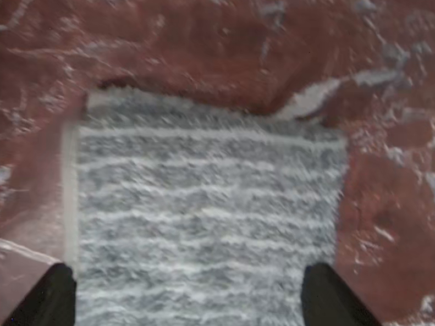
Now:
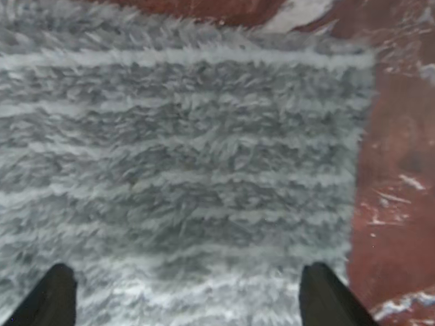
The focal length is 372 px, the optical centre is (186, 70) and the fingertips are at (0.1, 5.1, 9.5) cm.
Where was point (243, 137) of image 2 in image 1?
[256, 190]
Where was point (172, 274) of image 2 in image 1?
[206, 279]
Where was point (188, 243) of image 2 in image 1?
[218, 259]
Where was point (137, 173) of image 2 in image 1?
[187, 207]
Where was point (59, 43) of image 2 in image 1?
[145, 122]
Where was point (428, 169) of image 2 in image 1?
[396, 224]
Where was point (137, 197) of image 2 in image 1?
[186, 223]
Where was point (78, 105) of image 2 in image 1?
[153, 161]
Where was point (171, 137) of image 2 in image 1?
[209, 185]
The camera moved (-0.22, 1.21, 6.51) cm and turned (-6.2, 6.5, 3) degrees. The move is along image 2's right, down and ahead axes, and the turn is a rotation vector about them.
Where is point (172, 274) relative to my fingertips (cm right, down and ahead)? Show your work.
Match in image 1: (206, 279)
Lens distortion: small, but non-square pixels can throw off triangulation
Estimated depth ≈ 12.4 cm
Right of the camera ≈ -0.5 cm
Down from the camera ≈ 6.3 cm
Offset = (right, down, depth) − fingertips = (-0.5, 6.3, 12.4) − (0.1, 5.1, 9.5) = (-0.6, 1.2, 2.9) cm
Would closing now pinch that exact spot? no
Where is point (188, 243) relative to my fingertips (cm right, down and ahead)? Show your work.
Match in image 1: (218, 259)
Lens distortion: small, but non-square pixels can throw off triangulation
Estimated depth ≈ 12.3 cm
Right of the camera ≈ 0.1 cm
Down from the camera ≈ 5.3 cm
Offset = (right, down, depth) − fingertips = (0.1, 5.3, 12.3) − (0.1, 5.1, 9.5) = (0.0, 0.2, 2.8) cm
Would closing now pinch that exact spot? no
